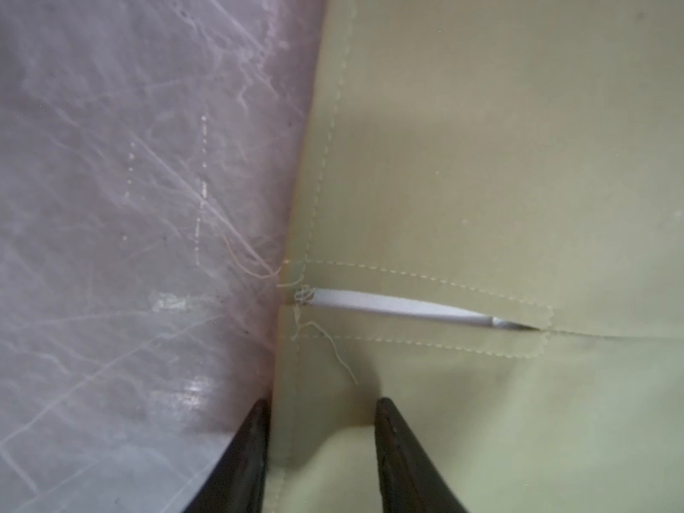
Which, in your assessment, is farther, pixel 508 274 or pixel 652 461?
pixel 652 461

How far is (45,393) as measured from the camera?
8.3 cm

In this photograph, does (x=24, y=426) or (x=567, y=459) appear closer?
(x=24, y=426)

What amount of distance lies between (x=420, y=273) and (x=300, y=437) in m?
0.07

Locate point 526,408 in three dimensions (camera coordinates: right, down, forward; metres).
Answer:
(0.064, 0.049, 0.105)

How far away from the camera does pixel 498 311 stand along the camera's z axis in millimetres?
98

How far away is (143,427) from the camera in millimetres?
90

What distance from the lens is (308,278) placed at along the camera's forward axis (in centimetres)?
9.0

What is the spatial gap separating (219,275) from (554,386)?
118 millimetres

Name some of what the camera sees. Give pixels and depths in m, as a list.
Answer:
- white-lined slit (403, 309): 0.096 m

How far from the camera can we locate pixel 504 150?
0.09 metres

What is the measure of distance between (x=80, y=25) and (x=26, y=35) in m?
0.01

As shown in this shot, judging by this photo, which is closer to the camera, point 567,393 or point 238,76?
point 238,76

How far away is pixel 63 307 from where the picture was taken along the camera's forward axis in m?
0.08

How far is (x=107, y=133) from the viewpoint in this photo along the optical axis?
7.5 cm

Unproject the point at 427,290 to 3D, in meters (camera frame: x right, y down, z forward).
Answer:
(0.027, 0.010, 0.095)

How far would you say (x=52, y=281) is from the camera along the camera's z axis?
3.08 inches

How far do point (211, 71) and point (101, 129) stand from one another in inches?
1.32
